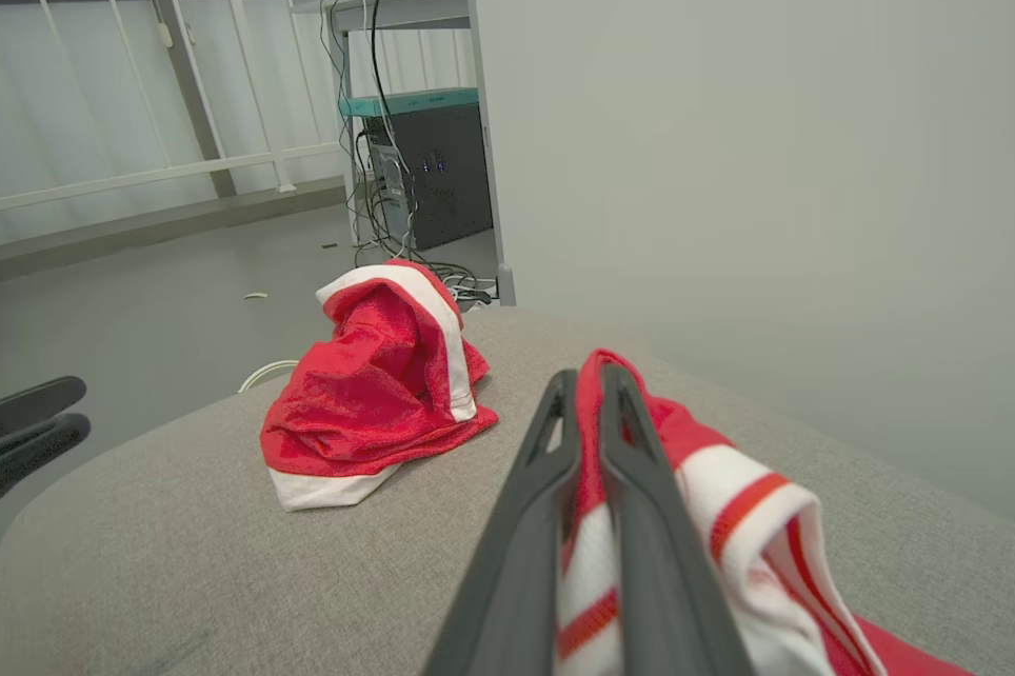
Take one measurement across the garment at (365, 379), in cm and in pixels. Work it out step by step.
Actual size: about 14.7 cm
Endpoints: (260, 439), (461, 325)
Size in the image = sqrt((461 - 260)^2 + (439 - 325)^2) = 231 px
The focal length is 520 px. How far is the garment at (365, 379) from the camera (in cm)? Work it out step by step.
Distance = focal length * actual size / size in the image = 520 * 14.7 / 231 = 33.1 cm
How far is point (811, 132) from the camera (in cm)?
55.9
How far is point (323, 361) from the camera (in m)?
0.33
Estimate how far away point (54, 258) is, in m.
1.95
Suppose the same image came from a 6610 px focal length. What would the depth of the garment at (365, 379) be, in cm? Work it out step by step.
Distance = focal length * actual size / size in the image = 6610 * 14.7 / 231 = 420.6 cm
